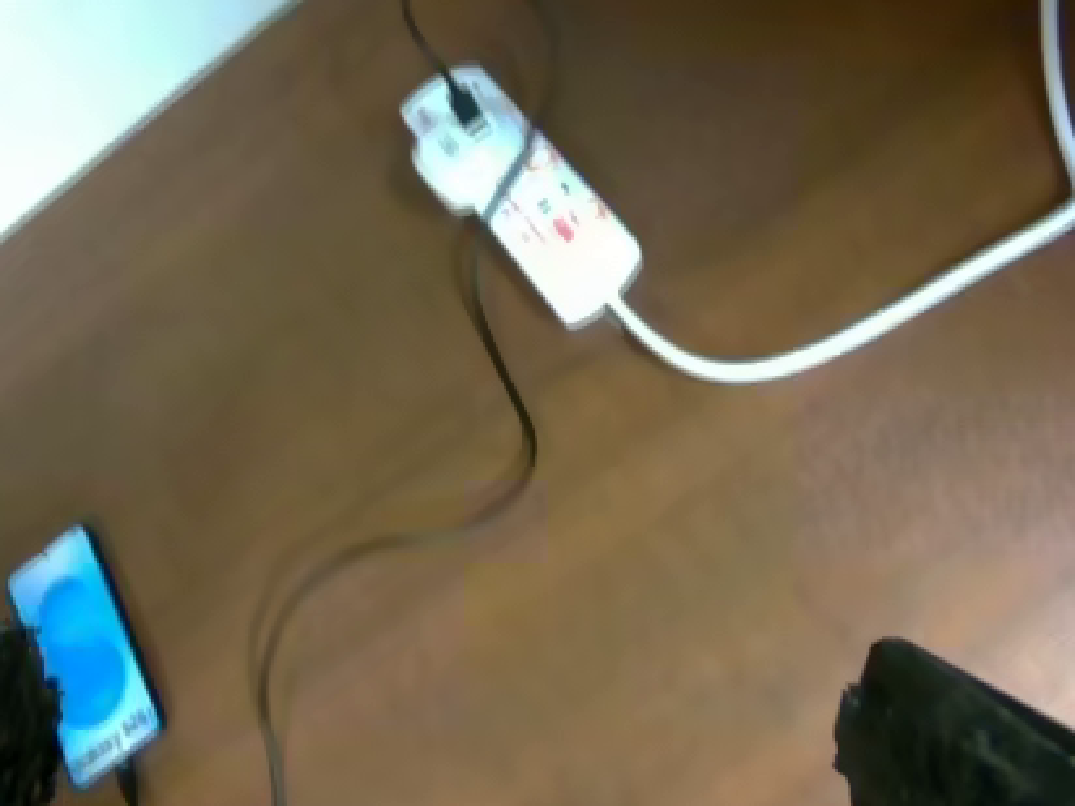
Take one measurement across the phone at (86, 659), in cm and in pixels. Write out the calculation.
True size ≈ 15.8 cm
Opposite edges: (49, 545), (121, 763)
Size in pixels = √((121 - 49)² + (763 - 545)²) = 230 px
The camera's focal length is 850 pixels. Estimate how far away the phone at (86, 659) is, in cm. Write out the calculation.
Depth = focal length · true size / size in pixels = 850 · 15.8 / 230 = 58.4 cm
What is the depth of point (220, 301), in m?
0.631
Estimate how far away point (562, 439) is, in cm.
51.3
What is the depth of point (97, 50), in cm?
65.5
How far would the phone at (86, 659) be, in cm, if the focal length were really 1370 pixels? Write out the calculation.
Depth = focal length · true size / size in pixels = 1370 · 15.8 / 230 = 94.1 cm
